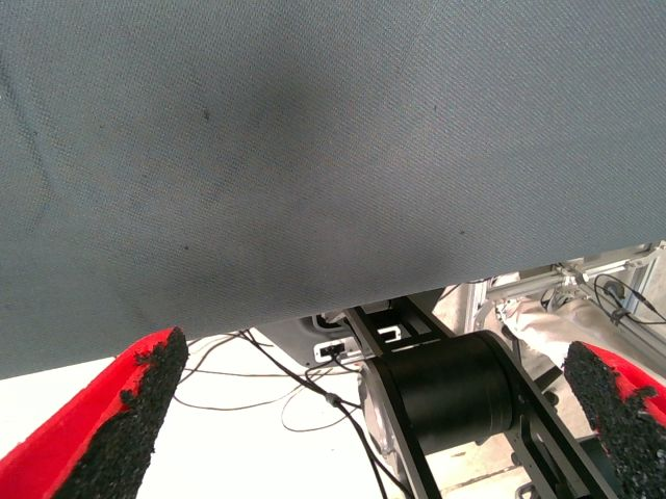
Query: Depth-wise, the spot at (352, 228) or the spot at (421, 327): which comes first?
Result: It looks like the spot at (352, 228) is nearer.
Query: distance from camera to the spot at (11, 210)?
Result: Roughly 4.7 inches.
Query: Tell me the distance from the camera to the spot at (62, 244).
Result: About 5.0 inches.
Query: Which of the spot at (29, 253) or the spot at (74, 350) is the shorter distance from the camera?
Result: That's the spot at (29, 253).
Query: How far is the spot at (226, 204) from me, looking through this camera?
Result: The depth is 5.3 inches.
